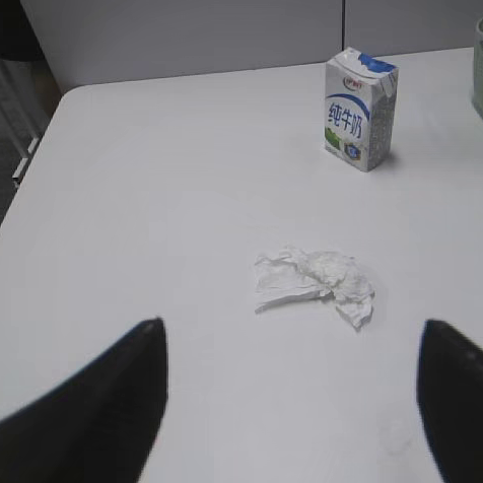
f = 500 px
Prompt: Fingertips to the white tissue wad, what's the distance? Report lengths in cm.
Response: Around 31.4 cm to the white tissue wad.

